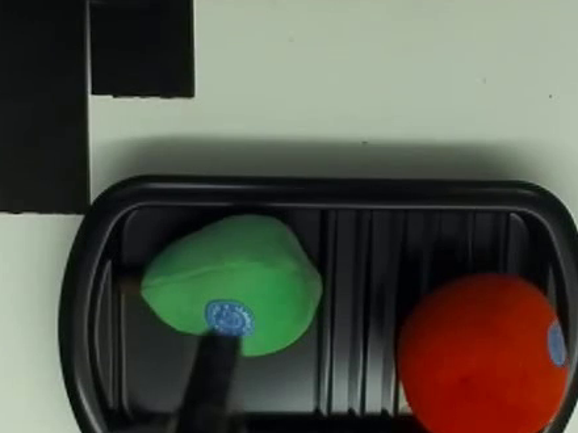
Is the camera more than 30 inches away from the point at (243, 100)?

no

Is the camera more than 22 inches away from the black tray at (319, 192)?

no

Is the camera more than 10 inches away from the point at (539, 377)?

yes

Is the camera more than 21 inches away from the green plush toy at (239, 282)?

no

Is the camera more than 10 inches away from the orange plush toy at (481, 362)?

yes

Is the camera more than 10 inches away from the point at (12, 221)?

yes

